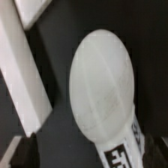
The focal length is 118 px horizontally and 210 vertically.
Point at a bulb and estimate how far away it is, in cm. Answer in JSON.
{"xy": [101, 82], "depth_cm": 8.6}
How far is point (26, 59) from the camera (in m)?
0.141
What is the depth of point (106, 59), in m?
0.088
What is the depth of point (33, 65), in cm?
14.8
